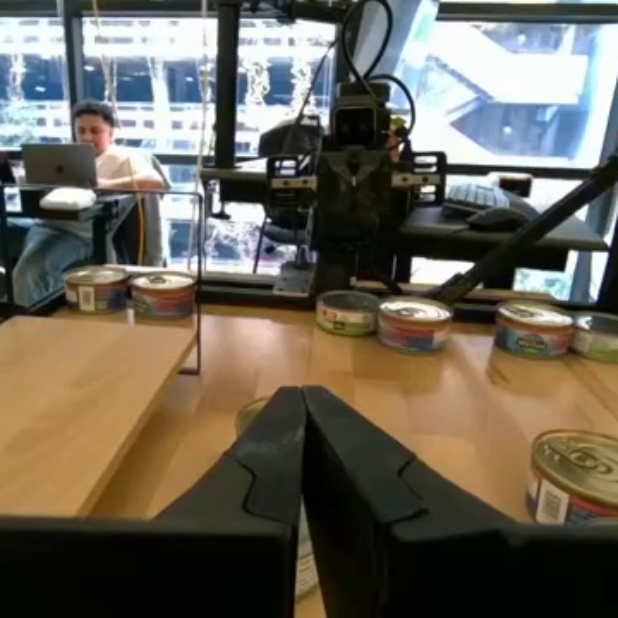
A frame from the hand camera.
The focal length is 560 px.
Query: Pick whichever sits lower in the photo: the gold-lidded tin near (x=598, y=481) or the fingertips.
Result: the gold-lidded tin near (x=598, y=481)
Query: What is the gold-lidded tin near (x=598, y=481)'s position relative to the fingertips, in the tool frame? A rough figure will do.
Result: 21 cm right / 16 cm down / 19 cm forward
